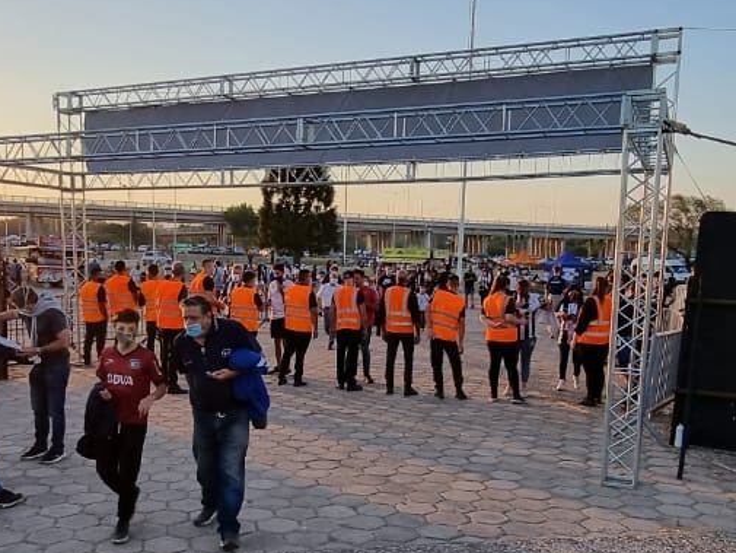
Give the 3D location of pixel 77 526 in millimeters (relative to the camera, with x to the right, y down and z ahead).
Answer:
(-2133, 1831, 5162)

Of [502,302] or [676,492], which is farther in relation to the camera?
[502,302]

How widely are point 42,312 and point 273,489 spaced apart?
2590mm

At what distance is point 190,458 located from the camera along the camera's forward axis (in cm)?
695

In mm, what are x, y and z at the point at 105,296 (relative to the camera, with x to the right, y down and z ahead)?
(-4280, 360, 11825)

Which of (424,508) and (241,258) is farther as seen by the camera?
(241,258)

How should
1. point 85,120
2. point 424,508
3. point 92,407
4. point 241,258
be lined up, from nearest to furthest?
point 92,407 → point 424,508 → point 85,120 → point 241,258

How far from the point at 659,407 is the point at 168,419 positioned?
6.27 m

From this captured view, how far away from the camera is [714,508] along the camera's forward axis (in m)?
6.10

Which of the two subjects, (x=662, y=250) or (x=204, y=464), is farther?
(x=662, y=250)

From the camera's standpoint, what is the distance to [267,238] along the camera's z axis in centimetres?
5254

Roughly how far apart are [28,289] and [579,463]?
21.4ft

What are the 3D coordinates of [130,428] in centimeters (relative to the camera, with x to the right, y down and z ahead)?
(-164, 105, 492)

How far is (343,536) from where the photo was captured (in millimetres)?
5181

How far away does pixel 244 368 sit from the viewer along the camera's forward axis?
4.78 metres

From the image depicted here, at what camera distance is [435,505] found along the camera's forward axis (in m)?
5.92

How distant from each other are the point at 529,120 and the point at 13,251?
28655mm

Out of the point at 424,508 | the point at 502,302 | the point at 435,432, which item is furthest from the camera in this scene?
the point at 502,302

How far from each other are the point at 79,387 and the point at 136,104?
24.0 ft

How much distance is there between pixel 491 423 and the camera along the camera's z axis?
30.1 ft

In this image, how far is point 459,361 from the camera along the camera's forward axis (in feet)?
33.9

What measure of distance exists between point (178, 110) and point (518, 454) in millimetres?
11653

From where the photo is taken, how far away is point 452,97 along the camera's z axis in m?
14.7
